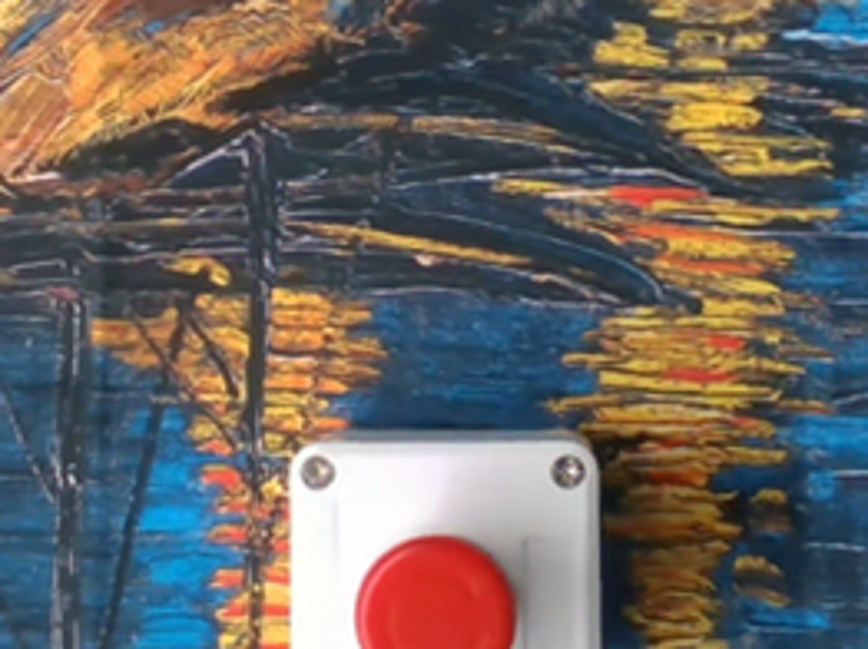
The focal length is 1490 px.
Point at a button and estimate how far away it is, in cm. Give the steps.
Location: (432, 600)
Endpoints: (360, 598), (515, 615)
Apparent span = √((515 − 360)² + (615 − 598)²) = 156 px
True span ≈ 3.1 cm
Depth = focal length × true span ÷ apparent span = 1490 × 3.1 ÷ 156 = 29.6 cm
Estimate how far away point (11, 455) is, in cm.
38.7
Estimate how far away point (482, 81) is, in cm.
38.1
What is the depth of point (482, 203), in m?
0.381
